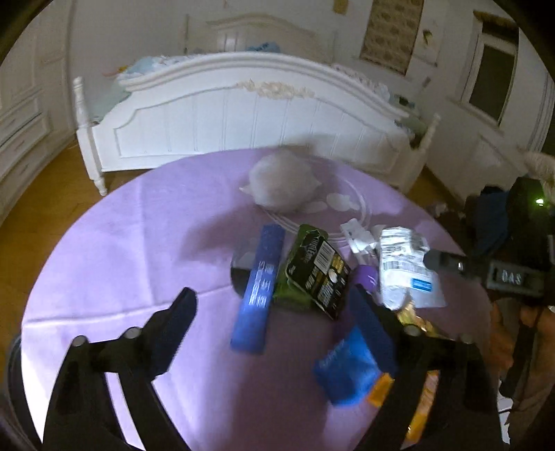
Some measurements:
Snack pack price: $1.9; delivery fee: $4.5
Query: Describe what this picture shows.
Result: Black gripper fingers reach over a purple surface scattered with wrappers and small items, with a white curved bed board behind it.
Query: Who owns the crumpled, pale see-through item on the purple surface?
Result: The photo doesn't show who owns it, so I can't tell.
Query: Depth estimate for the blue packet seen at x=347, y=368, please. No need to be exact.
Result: 99 mm
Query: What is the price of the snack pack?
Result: $1.9
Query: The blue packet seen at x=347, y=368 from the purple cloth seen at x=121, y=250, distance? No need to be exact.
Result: 200 mm
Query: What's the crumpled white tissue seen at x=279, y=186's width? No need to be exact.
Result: 67 mm
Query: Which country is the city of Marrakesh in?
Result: Morocco
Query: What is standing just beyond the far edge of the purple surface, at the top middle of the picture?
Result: It is a white bed board with a curved top.
